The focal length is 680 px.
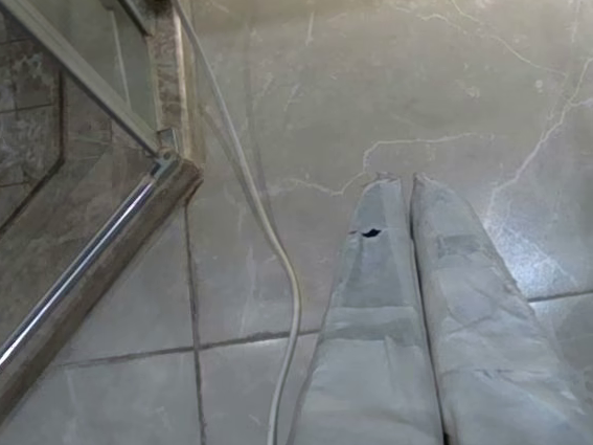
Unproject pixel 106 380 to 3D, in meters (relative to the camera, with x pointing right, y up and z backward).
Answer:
(-0.173, -0.144, -0.618)

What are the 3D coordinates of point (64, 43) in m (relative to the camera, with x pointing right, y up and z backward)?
(-0.157, 0.119, -0.467)

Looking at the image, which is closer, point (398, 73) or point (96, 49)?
point (96, 49)

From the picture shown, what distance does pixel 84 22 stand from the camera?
1.721ft

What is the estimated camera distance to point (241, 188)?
67.0cm

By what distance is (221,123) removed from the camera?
0.69 metres

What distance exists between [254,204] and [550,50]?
1.091 feet

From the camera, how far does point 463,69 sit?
2.205 ft

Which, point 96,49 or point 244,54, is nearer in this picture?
point 96,49

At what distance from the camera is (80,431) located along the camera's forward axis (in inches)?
23.90

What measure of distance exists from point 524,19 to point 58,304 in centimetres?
52.7

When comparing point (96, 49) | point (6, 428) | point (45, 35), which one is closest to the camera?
point (45, 35)

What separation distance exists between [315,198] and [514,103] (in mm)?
217

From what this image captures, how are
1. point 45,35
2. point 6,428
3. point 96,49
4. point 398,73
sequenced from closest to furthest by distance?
1. point 45,35
2. point 96,49
3. point 6,428
4. point 398,73

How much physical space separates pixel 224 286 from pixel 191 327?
0.05 m

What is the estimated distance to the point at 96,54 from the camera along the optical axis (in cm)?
53.2

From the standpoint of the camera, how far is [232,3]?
73.2 centimetres

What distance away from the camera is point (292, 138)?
26.74 inches

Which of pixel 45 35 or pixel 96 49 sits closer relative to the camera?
pixel 45 35

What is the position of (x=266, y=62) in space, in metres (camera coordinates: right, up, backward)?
(-0.034, 0.164, -0.707)

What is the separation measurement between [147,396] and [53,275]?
138 millimetres

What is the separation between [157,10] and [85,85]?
0.23 meters

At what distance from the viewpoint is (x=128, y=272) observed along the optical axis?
2.137ft
